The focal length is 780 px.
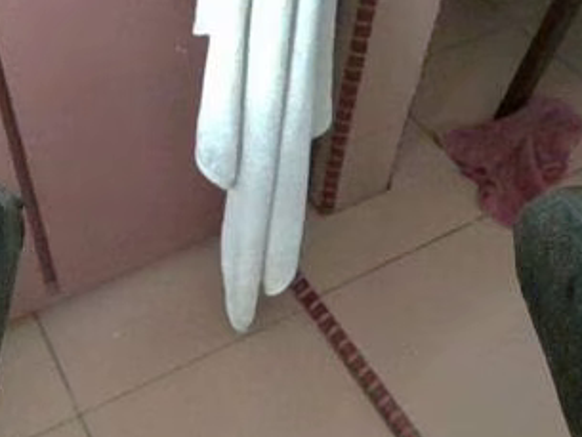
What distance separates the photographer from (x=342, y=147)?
36.65 inches

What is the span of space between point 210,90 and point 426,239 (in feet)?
1.636

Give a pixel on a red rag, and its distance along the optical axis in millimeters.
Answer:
(516, 149), 1147 millimeters

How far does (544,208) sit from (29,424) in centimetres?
83.3

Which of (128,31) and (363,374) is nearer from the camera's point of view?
(128,31)

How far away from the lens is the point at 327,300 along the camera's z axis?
96.2 cm

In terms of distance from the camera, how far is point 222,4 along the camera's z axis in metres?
0.557

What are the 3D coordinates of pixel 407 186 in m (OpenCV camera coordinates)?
(0.159, -0.047, 1.089)

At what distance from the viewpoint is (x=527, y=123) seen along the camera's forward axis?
118.2cm

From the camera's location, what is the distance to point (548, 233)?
96mm

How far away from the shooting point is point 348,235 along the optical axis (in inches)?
40.37

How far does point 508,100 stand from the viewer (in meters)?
1.153

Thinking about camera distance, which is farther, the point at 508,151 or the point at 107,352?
the point at 508,151

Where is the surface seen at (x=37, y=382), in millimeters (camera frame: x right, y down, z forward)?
(-295, 190, 859)

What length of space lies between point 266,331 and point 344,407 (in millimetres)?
128

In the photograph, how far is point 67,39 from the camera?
615mm

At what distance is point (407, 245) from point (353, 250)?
0.072 metres

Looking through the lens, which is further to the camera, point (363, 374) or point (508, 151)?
point (508, 151)
